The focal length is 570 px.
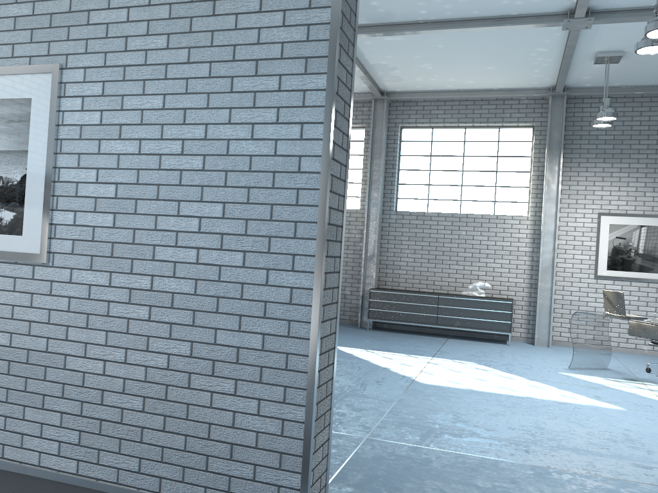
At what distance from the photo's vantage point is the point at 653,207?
8.55m

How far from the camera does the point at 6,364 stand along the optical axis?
116 inches

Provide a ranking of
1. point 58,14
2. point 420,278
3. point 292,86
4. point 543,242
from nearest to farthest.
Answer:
1. point 292,86
2. point 58,14
3. point 543,242
4. point 420,278

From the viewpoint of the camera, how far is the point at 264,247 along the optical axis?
8.28 ft

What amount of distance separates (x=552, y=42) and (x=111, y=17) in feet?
19.2

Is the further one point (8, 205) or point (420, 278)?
point (420, 278)

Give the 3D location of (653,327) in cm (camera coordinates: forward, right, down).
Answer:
(587, 334, 84)

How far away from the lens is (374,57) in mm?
7969

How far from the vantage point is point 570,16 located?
6170 millimetres

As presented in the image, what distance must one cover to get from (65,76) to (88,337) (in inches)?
52.1

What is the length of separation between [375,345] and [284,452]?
543 centimetres

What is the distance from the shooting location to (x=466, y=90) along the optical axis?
920 cm

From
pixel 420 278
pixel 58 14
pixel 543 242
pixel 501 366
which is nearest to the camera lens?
pixel 58 14

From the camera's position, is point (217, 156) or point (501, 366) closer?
point (217, 156)

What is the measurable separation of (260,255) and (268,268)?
70 mm

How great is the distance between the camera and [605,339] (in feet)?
23.4

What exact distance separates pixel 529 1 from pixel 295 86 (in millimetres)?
4537

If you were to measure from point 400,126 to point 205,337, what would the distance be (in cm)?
793

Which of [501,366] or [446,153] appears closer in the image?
[501,366]

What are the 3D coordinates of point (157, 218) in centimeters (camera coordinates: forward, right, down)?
(270, -81, -13)

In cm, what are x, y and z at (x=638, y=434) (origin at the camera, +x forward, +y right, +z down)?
(438, 238, 144)

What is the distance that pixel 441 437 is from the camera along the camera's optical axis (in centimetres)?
399

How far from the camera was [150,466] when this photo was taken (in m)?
2.67
